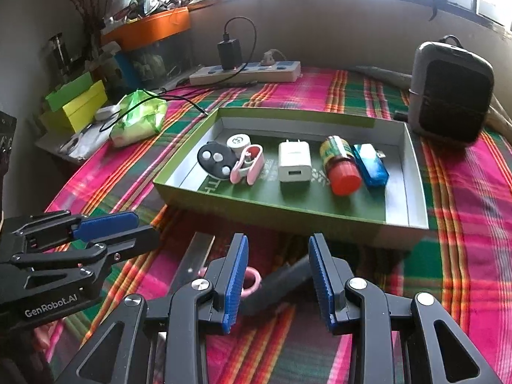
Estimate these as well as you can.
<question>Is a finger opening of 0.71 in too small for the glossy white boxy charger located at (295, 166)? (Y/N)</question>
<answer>Y</answer>
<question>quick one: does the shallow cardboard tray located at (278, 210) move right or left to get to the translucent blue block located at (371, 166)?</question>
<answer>right</answer>
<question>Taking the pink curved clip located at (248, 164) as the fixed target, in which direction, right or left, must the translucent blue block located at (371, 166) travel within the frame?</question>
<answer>left</answer>
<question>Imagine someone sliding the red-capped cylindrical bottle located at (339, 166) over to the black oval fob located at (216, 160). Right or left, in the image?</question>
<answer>left</answer>
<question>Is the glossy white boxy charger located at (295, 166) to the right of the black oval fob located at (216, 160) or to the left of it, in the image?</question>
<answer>right</answer>
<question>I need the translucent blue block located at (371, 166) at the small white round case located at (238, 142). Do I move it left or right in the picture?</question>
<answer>left</answer>
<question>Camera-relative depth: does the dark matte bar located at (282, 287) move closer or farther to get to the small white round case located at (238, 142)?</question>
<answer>farther</answer>
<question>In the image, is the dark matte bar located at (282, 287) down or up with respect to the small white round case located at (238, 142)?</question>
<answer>down</answer>
